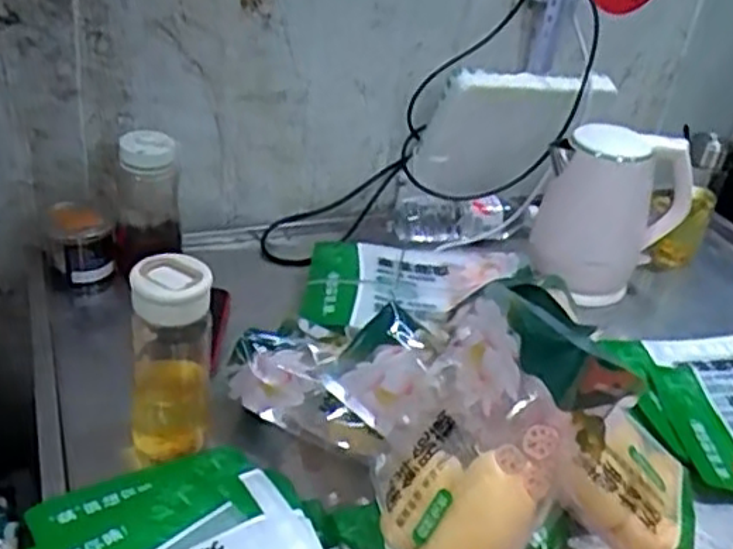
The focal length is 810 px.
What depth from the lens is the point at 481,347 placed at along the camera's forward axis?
68.0 centimetres

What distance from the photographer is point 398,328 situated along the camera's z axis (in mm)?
757

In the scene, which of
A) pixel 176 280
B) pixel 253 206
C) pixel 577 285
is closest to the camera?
pixel 176 280

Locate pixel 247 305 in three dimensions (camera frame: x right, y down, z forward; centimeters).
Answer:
(-16.8, 4.4, 114.6)

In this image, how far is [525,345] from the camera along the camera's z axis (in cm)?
63.5

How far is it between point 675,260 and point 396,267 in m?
0.496

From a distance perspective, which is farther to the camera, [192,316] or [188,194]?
[188,194]

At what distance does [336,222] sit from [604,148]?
0.407 m

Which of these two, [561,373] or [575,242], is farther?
[575,242]

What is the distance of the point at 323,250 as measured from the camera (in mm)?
1127

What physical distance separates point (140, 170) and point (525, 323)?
23.01 inches

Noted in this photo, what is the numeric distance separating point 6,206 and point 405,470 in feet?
2.240

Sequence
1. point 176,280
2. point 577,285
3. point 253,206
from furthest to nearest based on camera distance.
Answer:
point 253,206 → point 577,285 → point 176,280

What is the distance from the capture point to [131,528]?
26.85 inches

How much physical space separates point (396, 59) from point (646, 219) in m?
0.429

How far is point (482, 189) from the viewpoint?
4.293 ft

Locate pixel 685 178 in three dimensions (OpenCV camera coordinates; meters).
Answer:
(0.452, -0.136, 1.149)

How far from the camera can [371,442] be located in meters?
0.799

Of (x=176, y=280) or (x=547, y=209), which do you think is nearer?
(x=176, y=280)

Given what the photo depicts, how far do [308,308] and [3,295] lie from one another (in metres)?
0.464

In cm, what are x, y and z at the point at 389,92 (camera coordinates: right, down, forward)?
(3.5, -27.0, 120.6)

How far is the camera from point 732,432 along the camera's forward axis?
944 millimetres

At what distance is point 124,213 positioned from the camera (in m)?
1.060
